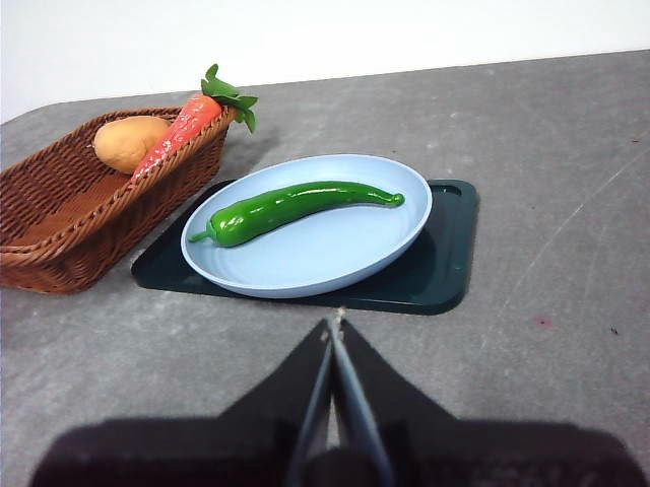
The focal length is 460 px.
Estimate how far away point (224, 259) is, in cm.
36.0
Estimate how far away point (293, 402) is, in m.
0.083
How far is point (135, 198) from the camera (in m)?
0.370
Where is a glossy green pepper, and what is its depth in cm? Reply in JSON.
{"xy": [293, 207], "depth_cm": 37.9}
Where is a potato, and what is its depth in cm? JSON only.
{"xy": [128, 143], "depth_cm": 47.7}
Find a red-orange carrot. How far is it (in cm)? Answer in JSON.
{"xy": [184, 124], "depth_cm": 46.8}
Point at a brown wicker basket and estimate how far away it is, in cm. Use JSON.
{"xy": [61, 232], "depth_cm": 32.2}
